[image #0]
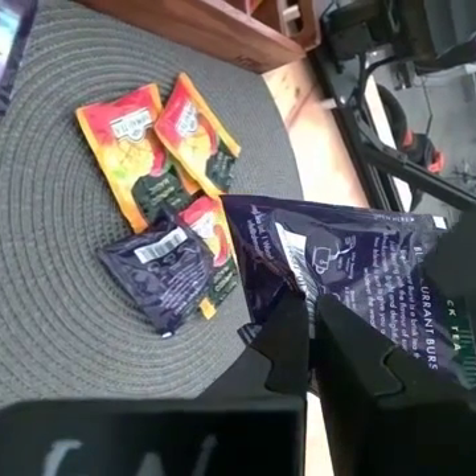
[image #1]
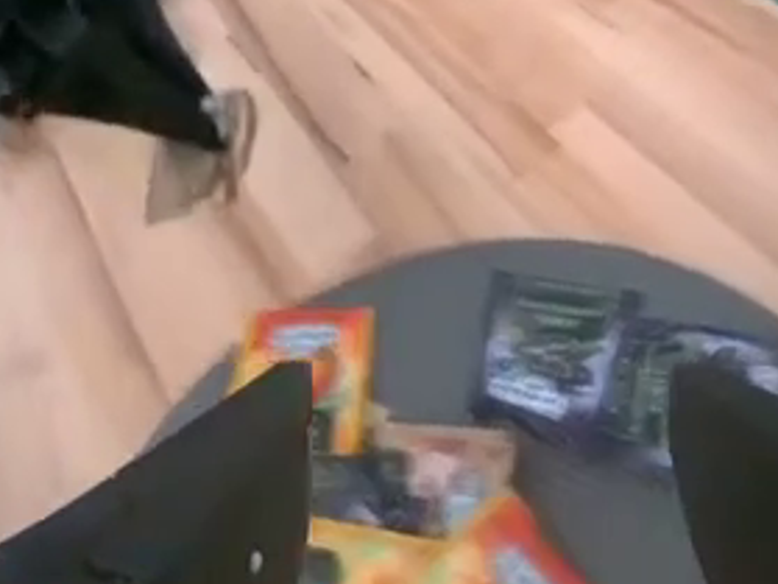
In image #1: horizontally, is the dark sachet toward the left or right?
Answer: right
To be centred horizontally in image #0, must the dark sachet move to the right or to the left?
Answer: right
